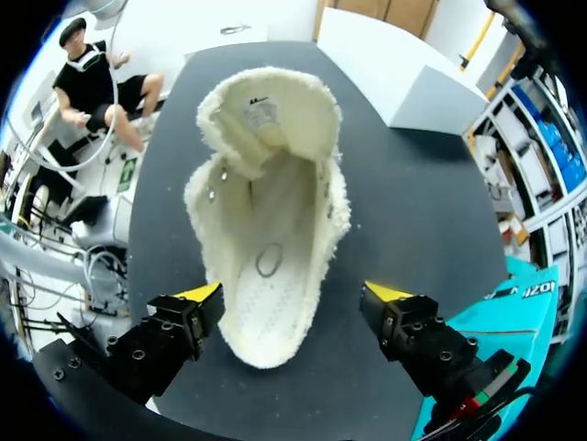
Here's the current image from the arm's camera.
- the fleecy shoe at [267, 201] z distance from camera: 20.0 cm
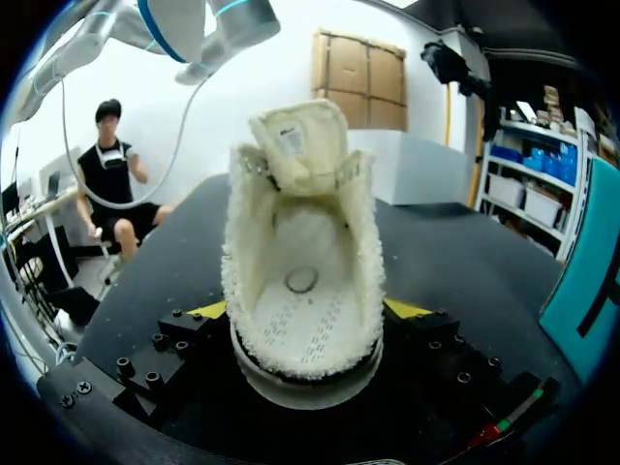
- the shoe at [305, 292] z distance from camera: 12.4 cm
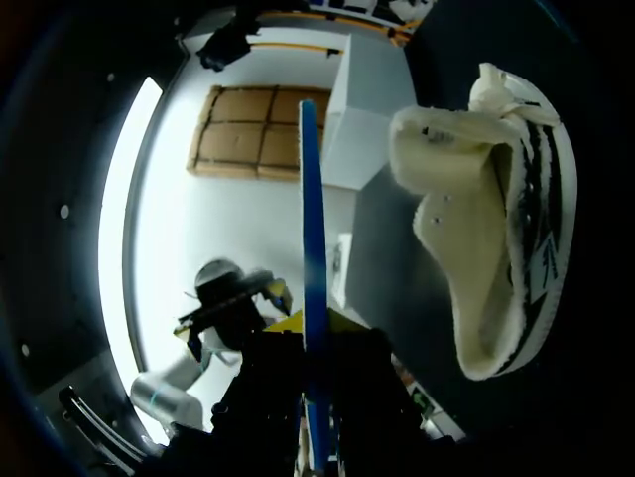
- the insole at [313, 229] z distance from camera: 8.8 cm
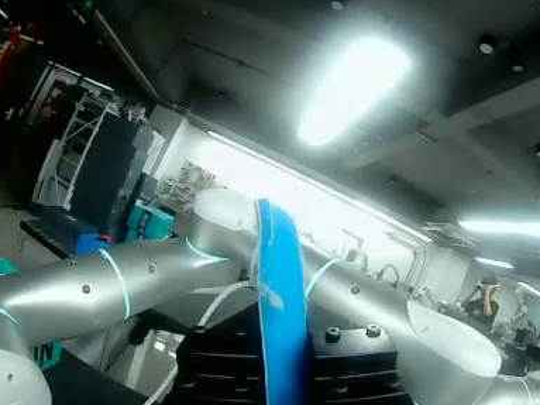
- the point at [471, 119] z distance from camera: 172.3 cm
